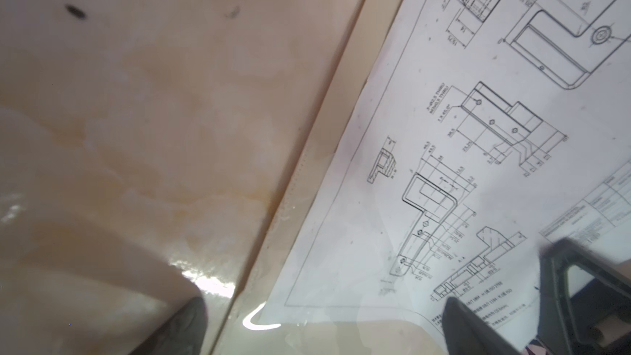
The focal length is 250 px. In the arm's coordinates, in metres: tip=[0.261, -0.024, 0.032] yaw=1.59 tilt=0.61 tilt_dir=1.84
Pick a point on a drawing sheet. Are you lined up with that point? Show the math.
Drawing sheet: at (509, 145)
Spot straight below the gripper: (289, 270)
Error right in the image ≈ 0.117 m
Error up in the image ≈ 0.048 m
Image right, in the arm's axes = (cos(yaw), sin(yaw)) = (cos(1.59), sin(1.59)) = (-0.019, 1.000)
Image up, in the arm's axes = (-sin(yaw), cos(yaw)) = (-1.000, -0.019)
Move = error right × image right + error up × image up = 0.117 × (-0.019, 1.000) + 0.048 × (-1.000, -0.019) = (-0.050, 0.116) m
Target = tip + move = (0.261, -0.024) + (-0.050, 0.116) = (0.211, 0.092) m
Distance to move = √((-0.050)² + 0.116²) = 0.126 m
Lined up (within 0.02 m)? 0.126 ≥ 0.02, so no
